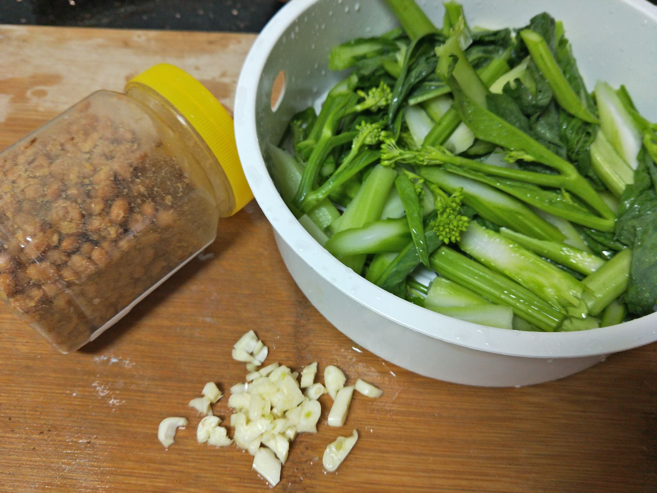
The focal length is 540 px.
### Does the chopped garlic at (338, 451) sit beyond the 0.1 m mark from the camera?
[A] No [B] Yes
B

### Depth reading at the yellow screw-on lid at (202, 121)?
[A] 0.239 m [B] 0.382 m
A

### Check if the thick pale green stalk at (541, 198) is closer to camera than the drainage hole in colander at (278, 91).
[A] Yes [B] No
A

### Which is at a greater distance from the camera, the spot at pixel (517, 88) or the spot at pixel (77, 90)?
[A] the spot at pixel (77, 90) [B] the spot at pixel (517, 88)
A

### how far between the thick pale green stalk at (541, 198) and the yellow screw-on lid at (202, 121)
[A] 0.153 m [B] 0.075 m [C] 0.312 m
A

